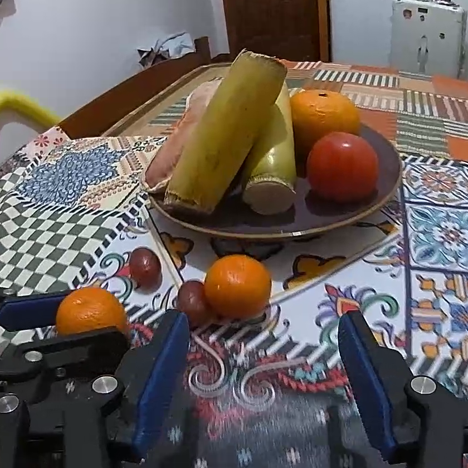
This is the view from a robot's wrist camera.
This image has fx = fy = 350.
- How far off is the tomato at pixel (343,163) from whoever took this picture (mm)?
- Depth: 205 millimetres.
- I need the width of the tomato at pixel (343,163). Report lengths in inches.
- Around 1.8 inches, I'd say.
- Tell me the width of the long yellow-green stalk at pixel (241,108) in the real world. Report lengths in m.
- 0.036 metres wide.
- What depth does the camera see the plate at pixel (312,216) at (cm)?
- About 22.1 centimetres.
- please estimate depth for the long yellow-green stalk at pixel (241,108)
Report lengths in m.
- Depth: 0.192 metres.
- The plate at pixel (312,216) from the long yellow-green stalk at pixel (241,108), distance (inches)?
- About 3.2 inches.
